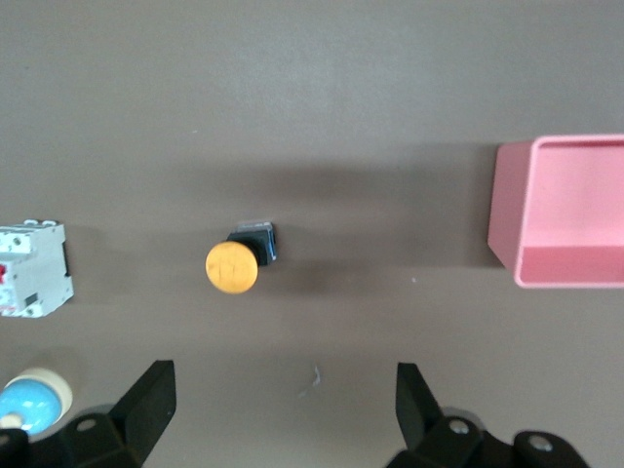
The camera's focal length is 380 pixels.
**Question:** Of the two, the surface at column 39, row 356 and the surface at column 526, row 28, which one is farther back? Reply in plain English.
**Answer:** Comparing how far the surface at column 39, row 356 and the surface at column 526, row 28 are from the camera, the farther is the surface at column 39, row 356.

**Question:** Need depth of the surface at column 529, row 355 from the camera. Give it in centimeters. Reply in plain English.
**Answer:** From where the picture was taken, the surface at column 529, row 355 is about 37.5 cm away.

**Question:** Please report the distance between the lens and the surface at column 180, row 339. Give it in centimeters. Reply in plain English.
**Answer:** The surface at column 180, row 339 lies at roughly 38.0 cm from the camera.

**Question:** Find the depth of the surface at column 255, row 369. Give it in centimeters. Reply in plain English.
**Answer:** Along the camera's viewing axis, the surface at column 255, row 369 is 38.8 cm out.

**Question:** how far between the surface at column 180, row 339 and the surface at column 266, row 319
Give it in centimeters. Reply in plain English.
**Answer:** As the crow flies, the surface at column 180, row 339 to the surface at column 266, row 319 is 9.2 cm.

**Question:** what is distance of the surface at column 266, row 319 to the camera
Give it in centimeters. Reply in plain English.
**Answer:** The surface at column 266, row 319 lies at roughly 37.1 cm from the camera.

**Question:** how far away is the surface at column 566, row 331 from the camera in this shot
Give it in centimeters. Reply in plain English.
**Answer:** The scene depth at the surface at column 566, row 331 is 36.7 cm.

